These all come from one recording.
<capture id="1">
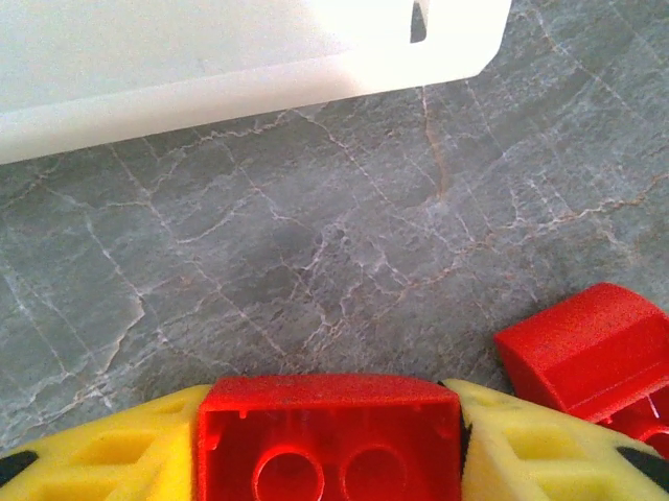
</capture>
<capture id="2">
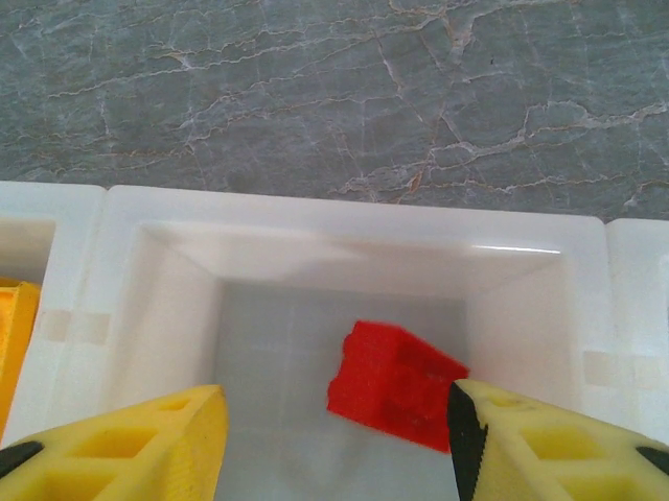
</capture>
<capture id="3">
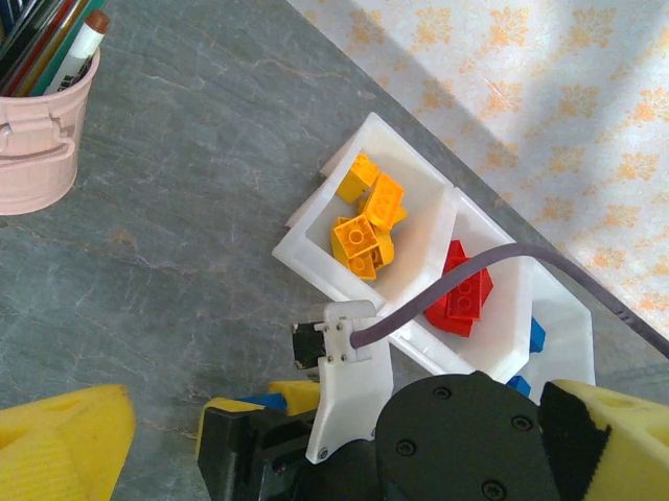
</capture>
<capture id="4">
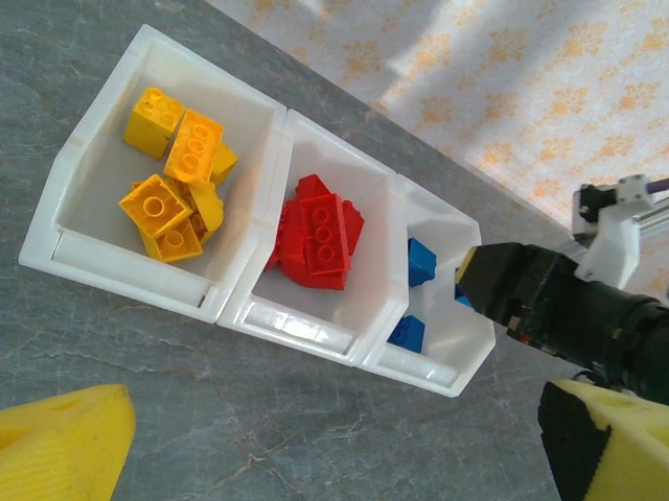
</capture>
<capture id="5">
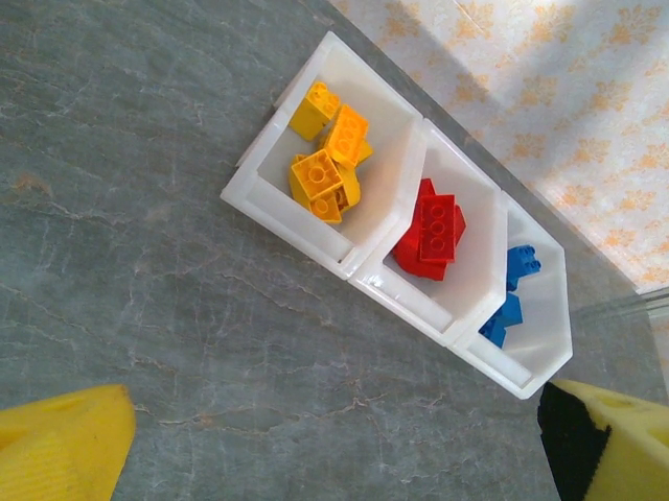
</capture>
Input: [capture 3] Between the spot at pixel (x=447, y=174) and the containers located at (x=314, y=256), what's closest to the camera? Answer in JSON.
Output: {"answer": "containers located at (x=314, y=256)"}
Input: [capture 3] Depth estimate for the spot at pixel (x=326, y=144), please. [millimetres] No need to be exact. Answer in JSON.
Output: {"answer_mm": 480}
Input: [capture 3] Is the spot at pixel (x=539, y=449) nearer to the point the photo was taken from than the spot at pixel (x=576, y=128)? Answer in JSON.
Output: {"answer": true}
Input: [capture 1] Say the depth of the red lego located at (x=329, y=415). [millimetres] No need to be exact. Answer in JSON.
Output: {"answer_mm": 76}
